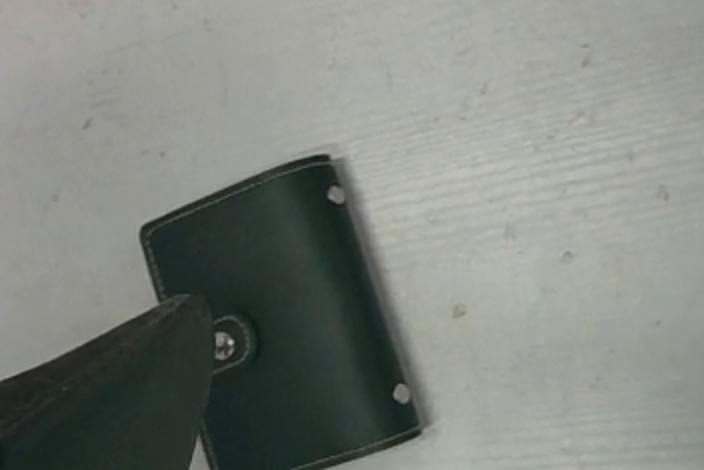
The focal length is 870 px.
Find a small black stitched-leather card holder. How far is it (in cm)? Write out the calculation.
Position in the image: (259, 251)
Opposite edges: (235, 186), (322, 467)
Apparent size = sqrt((322 - 235)^2 + (467 - 186)^2) = 294 px
True size: about 10.3 cm
Distance = focal length * true size / apparent size = 870 * 10.3 / 294 = 30.5 cm
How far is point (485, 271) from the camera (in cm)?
30.3
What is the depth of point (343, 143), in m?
0.319
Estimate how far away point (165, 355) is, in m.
0.125
